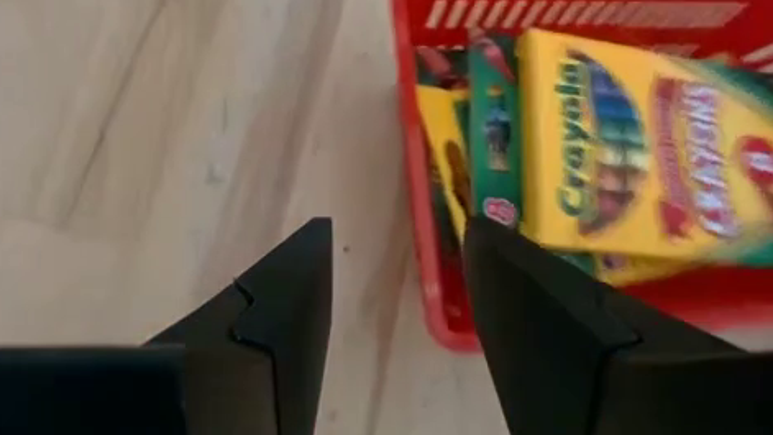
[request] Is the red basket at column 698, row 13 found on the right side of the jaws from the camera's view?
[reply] yep
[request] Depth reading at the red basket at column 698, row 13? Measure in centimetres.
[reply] approximately 20.1 cm
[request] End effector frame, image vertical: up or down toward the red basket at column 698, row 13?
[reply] up
